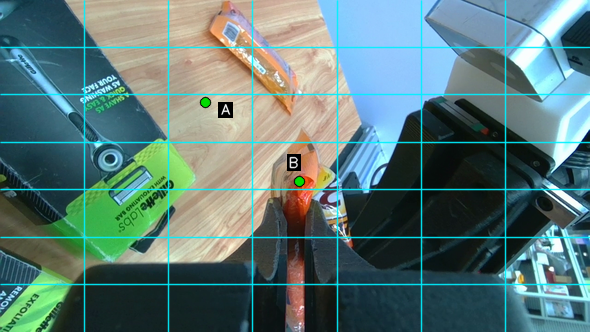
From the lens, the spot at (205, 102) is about 0.361 metres away.
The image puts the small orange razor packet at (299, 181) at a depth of 0.124 metres.
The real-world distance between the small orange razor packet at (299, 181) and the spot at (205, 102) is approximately 0.276 metres.
